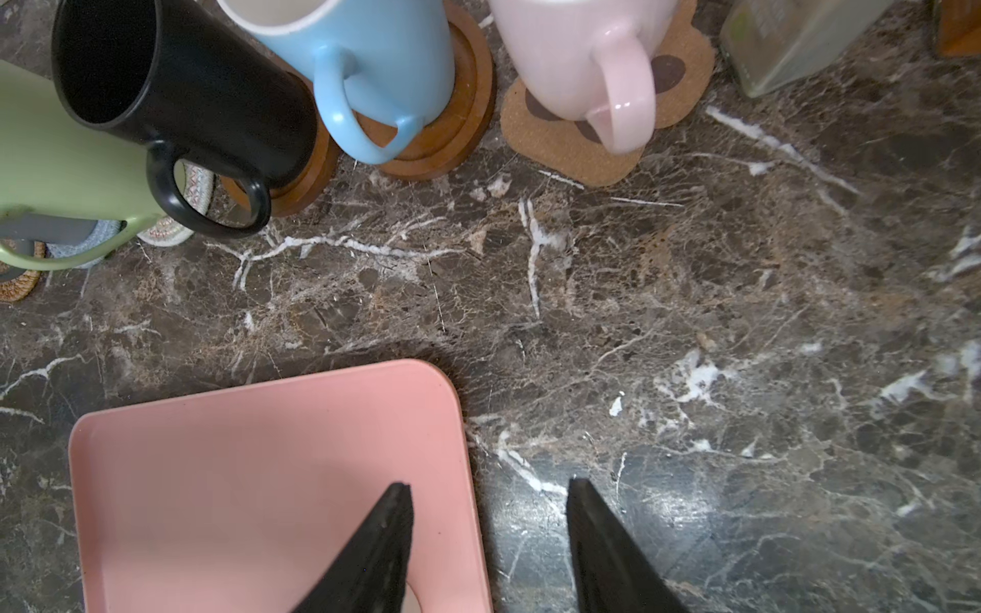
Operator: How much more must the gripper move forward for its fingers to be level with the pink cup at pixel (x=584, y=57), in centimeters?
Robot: The pink cup at pixel (x=584, y=57) is 9.2 cm ahead.
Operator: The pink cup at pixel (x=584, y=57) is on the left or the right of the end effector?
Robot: Should be right.
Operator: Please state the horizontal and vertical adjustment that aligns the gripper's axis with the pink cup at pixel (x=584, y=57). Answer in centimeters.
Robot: Aligning the claw with the pink cup at pixel (x=584, y=57) in the tool frame takes 3.7 cm to the right and 10.7 cm up.
